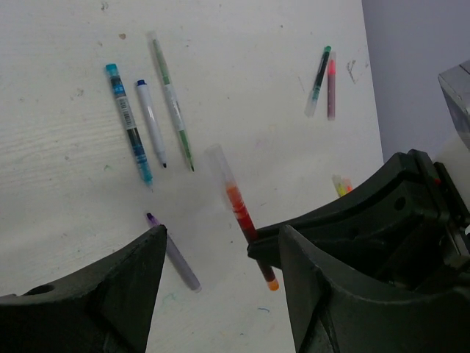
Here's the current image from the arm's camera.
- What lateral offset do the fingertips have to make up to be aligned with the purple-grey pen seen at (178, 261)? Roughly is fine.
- Approximately 6 cm to the left.
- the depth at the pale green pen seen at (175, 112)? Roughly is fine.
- Approximately 30 cm.
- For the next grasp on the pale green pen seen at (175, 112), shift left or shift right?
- For the pale green pen seen at (175, 112), it's left.
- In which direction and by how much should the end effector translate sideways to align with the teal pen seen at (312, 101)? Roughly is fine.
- 13 cm to the right, approximately.
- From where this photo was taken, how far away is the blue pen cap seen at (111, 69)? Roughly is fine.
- Close to 26 cm.
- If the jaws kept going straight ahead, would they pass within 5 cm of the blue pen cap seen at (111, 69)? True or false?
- false
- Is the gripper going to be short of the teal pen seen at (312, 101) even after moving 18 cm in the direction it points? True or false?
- true
